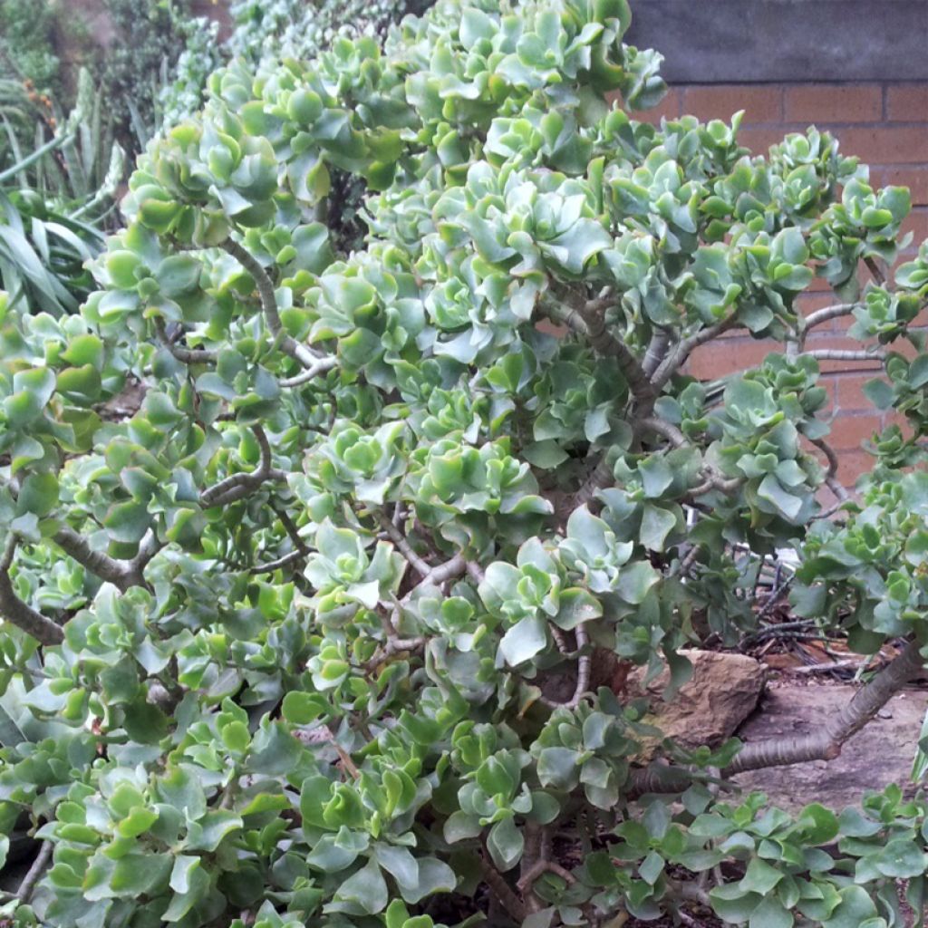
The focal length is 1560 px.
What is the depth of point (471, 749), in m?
1.62
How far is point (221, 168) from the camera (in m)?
1.57
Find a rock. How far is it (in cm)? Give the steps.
Position in the image: (703, 697)
Edges: (644, 720), (765, 681)
Span in pixels = √((765 - 644)² + (720 - 681)²) = 127 px
Real span ≈ 19.9 cm
Depth = focal length × real span / span in pixels = 1560 × 19.9 / 127 = 244.4 cm
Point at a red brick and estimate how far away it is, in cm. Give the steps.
Position in the image: (735, 102)
Edges: (683, 101), (782, 104)
Span in pixels = √((782 - 683)² + (104 - 101)²) = 99 px
Real span ≈ 23.8 cm
Depth = focal length × real span / span in pixels = 1560 × 23.8 / 99 = 375.0 cm
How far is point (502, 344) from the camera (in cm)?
163.1
